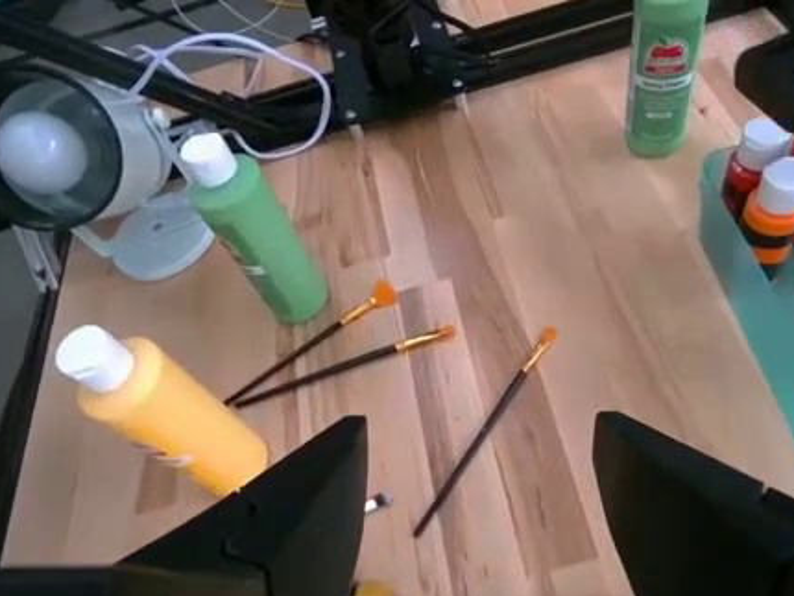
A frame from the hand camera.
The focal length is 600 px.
### Would it be wrong to say the small mustard-yellow paint bottle seen at (141,395) is in the left half of the picture?
a. yes b. no
b

### If the small mustard-yellow paint bottle seen at (141,395) swapped spots with whatever lies at the centre of the frame, would the small mustard-yellow paint bottle seen at (141,395) head right or left?
a. left b. right
b

